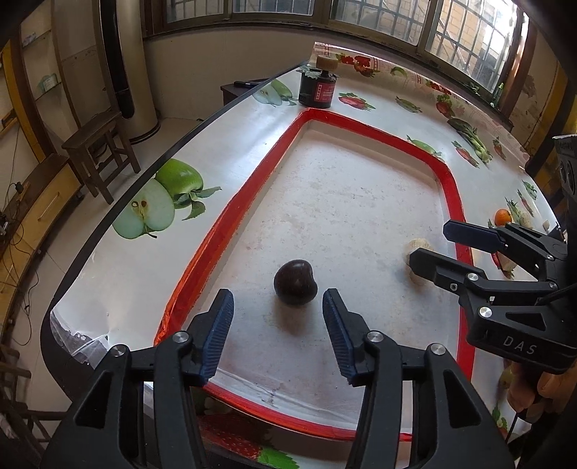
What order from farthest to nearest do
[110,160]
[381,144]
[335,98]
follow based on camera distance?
[110,160], [335,98], [381,144]

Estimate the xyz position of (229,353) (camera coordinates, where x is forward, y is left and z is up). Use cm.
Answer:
(12.3, 2.9, -7.2)

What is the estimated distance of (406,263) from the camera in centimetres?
16.6

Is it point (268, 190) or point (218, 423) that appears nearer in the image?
point (218, 423)

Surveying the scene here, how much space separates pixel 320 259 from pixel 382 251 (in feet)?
0.19

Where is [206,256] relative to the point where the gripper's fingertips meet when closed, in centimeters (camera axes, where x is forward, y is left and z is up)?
(0.3, 4.3, 2.2)

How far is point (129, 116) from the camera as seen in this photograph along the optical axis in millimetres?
1283

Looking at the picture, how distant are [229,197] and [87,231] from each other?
1.39 meters

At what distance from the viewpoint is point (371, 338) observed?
2.90 inches

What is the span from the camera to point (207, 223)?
17.6 centimetres

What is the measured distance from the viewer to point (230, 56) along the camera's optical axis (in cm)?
112.6

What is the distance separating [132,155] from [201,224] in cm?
145.4

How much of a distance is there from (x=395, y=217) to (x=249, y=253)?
144 mm

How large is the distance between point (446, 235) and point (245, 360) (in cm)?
18.9

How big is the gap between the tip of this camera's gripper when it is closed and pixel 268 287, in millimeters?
20

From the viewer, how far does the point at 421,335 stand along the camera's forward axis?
0.13 metres

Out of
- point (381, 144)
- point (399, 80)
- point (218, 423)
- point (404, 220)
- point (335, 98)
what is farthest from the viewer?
point (399, 80)

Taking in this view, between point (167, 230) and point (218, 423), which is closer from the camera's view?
point (218, 423)

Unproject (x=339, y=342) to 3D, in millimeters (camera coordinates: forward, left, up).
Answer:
(83, -26, -44)

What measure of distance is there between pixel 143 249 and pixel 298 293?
121mm

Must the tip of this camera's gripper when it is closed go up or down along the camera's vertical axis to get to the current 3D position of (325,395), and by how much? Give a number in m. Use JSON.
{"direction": "down", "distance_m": 0.065}

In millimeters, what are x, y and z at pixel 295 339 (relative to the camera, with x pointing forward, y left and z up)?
(131, -12, -65)

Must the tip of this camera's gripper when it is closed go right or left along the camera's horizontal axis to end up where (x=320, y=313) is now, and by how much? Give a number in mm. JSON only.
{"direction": "right", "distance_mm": 30}

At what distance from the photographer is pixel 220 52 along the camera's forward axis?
1110 mm

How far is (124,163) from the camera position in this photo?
1197 millimetres

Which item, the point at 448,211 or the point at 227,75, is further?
the point at 227,75

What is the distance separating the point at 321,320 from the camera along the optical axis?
0.456ft
